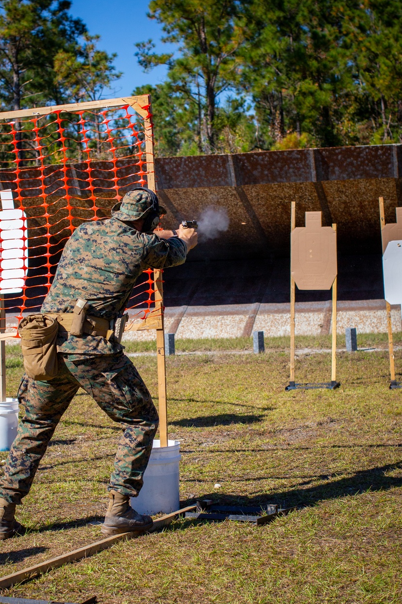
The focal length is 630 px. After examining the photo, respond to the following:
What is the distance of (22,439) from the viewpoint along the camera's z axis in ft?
11.2

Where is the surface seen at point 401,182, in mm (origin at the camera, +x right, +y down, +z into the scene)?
(3933, -2340, 12540)

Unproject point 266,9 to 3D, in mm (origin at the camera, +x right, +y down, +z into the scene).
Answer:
(2140, -9596, 21131)

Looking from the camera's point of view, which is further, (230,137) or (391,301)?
(230,137)

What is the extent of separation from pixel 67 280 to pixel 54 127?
21409 millimetres

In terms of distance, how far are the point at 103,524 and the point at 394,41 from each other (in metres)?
22.6

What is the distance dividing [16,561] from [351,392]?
206 inches

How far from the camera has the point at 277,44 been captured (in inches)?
799

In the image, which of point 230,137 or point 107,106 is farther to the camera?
point 230,137

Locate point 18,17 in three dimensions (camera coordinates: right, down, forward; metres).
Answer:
(-6.03, -9.38, 21.18)

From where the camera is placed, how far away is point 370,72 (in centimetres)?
2343

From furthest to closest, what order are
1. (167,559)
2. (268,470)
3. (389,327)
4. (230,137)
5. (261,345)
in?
(230,137), (261,345), (389,327), (268,470), (167,559)

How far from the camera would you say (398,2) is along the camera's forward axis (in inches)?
941

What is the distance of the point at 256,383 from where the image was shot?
859cm

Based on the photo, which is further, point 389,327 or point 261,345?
point 261,345

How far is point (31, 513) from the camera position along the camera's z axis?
154 inches

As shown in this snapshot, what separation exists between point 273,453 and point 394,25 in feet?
73.7

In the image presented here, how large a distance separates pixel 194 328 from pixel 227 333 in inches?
31.5

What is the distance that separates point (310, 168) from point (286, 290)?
353 cm

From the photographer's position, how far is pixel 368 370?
9.14 metres

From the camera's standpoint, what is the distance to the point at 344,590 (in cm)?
269

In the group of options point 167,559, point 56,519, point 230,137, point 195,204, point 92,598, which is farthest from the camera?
point 230,137

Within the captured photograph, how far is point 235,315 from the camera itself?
14.3 meters
